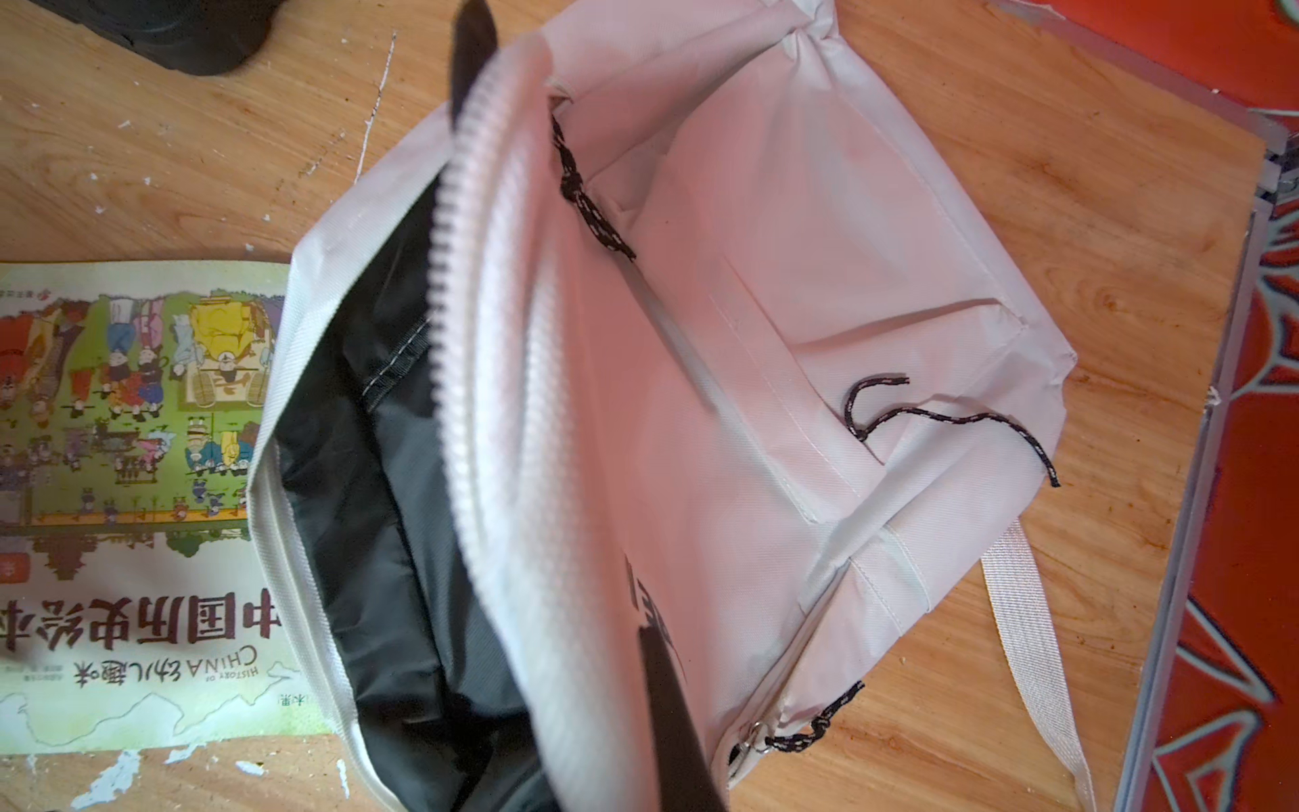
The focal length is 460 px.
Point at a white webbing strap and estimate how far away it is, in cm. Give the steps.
Location: (1017, 596)
Edges: (1013, 677), (1061, 664)
Apparent span = sqrt((1061 - 1013)**2 + (677 - 664)**2) = 50 px
True span ~ 3.2 cm
Distance = focal length * true span / apparent span = 460 * 3.2 / 50 = 29.4 cm
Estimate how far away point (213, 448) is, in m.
0.245
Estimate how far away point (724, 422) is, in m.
0.250
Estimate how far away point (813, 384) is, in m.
0.261
